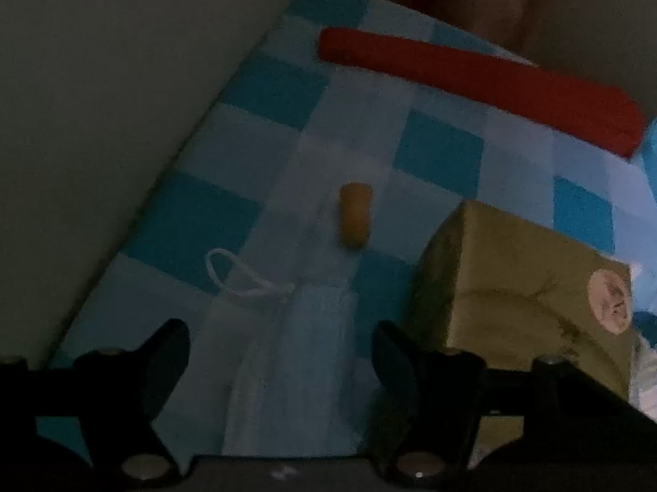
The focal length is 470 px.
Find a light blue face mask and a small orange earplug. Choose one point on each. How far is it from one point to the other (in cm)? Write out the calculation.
Light blue face mask: at (289, 395), depth ≈ 15.5 cm
Small orange earplug: at (356, 195), depth ≈ 22.9 cm
Gap in the image plane ≈ 8.0 cm
Depth gap = 22.9 − 15.5 = 7.4 cm
Straight-line distance = √(gap in the image plane² + depth gap²) = √(8.0² + 7.4²) = 10.9 cm
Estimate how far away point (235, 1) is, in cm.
23.6
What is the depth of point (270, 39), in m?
0.307
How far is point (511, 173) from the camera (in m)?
0.270
